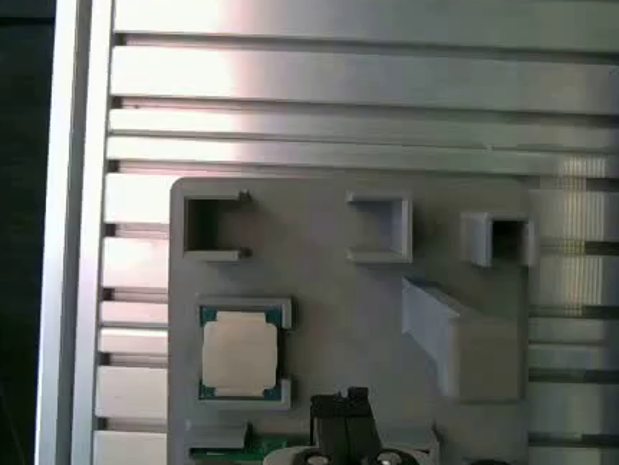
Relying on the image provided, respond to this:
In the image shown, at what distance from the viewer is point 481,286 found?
0.348 m

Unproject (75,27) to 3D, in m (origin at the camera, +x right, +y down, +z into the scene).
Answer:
(-0.147, -0.128, 0.348)

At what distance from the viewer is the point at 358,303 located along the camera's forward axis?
1.143 ft

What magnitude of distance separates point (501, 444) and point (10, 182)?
3.826 feet

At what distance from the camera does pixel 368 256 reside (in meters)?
0.309

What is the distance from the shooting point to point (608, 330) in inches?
14.08

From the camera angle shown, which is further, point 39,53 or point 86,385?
point 39,53

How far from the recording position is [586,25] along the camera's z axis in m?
0.349

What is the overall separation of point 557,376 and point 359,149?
18.7 centimetres

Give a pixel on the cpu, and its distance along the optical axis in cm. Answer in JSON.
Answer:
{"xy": [243, 352], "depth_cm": 33.4}

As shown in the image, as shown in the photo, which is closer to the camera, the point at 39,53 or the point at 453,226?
the point at 453,226

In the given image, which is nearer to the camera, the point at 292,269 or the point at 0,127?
the point at 292,269

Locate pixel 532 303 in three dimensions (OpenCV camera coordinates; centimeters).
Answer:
(13.8, 4.4, 35.5)

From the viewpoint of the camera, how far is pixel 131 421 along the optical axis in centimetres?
35.9

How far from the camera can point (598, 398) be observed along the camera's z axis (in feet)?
1.178

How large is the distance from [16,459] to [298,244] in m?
1.166

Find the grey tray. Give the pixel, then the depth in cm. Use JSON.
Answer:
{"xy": [341, 306], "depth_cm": 34.8}

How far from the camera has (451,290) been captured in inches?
13.73

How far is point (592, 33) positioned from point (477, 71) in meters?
0.077
